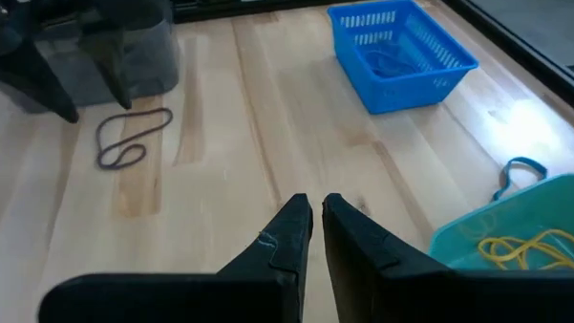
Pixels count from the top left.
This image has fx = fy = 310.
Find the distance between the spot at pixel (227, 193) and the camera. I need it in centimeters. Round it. About 28 cm.
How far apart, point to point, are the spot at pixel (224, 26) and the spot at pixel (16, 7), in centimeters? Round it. Close to 30 cm.
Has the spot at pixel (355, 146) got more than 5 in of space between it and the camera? yes
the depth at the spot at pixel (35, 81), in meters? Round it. I'd say 0.25 m.
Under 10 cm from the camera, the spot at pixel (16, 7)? no
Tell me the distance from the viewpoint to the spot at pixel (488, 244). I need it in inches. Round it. Approximately 9 in.
